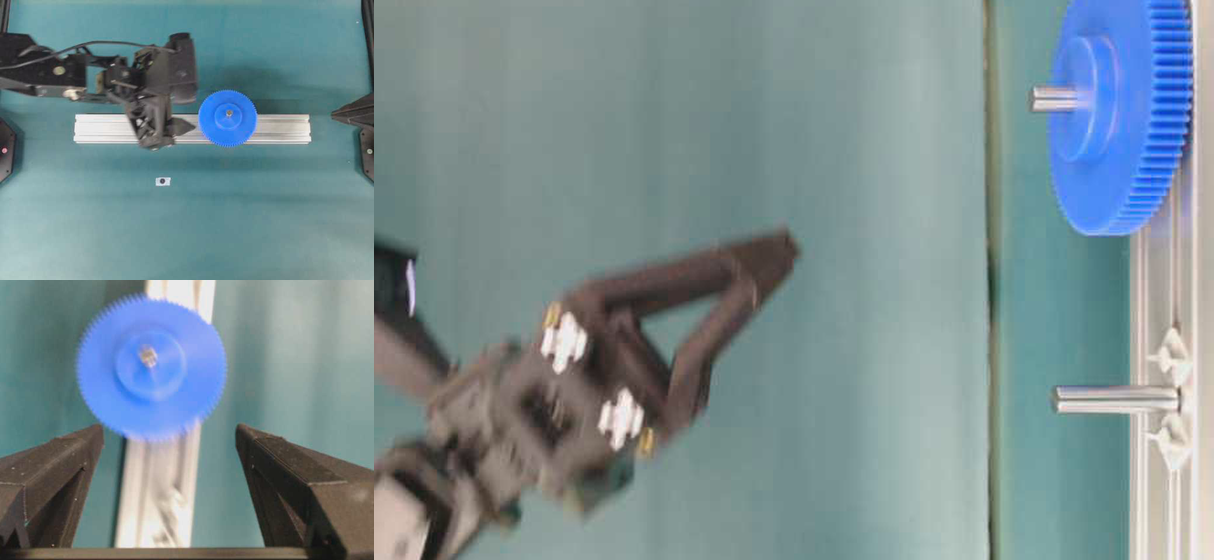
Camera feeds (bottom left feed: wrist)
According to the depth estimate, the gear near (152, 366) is 280 millimetres from the camera.
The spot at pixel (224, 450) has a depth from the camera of 339 millimetres.
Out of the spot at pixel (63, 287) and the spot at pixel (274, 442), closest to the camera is the spot at pixel (274, 442).
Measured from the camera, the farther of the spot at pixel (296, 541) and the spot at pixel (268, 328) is the spot at pixel (268, 328).
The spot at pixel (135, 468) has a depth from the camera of 313 millimetres.
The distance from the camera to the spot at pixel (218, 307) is 348 millimetres.
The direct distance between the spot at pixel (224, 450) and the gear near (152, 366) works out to 106 millimetres.
